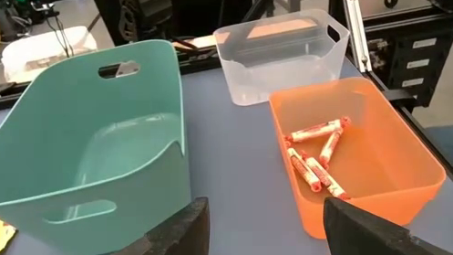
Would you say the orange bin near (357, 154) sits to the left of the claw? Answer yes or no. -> No
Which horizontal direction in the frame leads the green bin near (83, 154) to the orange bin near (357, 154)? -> Right
